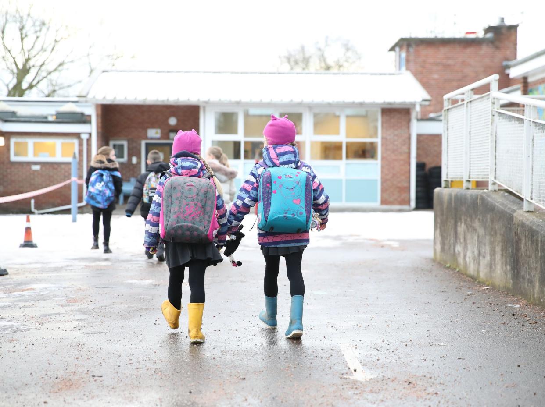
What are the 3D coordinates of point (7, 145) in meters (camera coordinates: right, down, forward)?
(-9.33, -2.04, 25.75)

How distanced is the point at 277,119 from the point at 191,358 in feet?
6.57

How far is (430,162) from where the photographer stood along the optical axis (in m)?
27.5

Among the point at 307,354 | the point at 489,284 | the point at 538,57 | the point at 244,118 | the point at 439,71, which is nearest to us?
the point at 307,354

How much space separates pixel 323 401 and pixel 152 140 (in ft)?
80.2

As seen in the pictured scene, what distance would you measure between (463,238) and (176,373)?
576cm

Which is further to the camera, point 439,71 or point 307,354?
point 439,71

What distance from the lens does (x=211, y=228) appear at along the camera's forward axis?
561cm

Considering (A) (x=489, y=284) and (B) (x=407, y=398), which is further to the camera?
(A) (x=489, y=284)

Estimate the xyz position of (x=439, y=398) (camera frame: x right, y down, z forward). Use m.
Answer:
(0.94, 1.10, 4.11)

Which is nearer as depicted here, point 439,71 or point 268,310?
point 268,310

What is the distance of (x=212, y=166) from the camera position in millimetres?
10844

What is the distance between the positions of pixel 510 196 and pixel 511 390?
14.7ft

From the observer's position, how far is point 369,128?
989 inches

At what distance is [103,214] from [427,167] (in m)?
17.7

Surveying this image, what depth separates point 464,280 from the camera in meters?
8.84

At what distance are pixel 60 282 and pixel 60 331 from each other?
2953 millimetres

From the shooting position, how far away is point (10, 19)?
1426 inches

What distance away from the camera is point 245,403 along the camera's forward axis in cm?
403

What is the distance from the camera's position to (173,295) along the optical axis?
19.2 ft

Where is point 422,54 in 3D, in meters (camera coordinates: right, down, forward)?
(7.20, -7.17, 35.09)

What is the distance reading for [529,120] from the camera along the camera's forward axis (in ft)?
24.8

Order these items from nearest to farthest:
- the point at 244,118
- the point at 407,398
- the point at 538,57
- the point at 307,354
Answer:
1. the point at 407,398
2. the point at 307,354
3. the point at 538,57
4. the point at 244,118
